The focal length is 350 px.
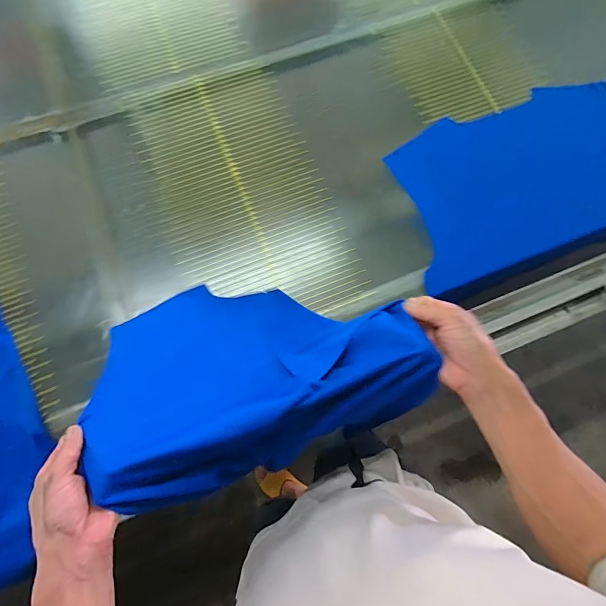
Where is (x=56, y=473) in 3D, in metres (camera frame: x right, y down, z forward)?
(-0.226, 0.156, 0.319)

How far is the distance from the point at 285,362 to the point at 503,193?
57.5 cm

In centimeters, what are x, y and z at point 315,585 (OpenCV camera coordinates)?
(0.9, 21.9, 27.1)

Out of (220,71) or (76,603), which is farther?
(220,71)

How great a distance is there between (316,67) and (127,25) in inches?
14.82

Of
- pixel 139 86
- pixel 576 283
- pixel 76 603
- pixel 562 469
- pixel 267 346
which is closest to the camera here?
pixel 76 603

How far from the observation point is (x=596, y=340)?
1341mm

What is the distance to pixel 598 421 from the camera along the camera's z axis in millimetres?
1316

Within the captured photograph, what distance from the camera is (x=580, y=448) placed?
4.317 feet

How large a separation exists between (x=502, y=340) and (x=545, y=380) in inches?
40.77

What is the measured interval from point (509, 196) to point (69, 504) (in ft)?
2.755

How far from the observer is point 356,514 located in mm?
355

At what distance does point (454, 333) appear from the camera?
35.5cm

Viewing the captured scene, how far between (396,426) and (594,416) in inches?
30.36

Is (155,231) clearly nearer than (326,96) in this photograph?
Yes

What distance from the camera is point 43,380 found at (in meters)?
0.504

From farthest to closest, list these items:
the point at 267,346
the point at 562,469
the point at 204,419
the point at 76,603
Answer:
the point at 267,346 > the point at 204,419 > the point at 562,469 > the point at 76,603

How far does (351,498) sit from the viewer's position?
1.333ft

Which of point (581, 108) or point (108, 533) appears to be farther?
point (581, 108)

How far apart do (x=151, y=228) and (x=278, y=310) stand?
10.09 inches

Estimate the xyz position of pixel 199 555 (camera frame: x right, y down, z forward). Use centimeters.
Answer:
(-34.0, 83.3, 115.0)

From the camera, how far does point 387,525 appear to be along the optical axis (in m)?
0.315

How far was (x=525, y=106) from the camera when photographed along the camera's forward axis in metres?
0.646
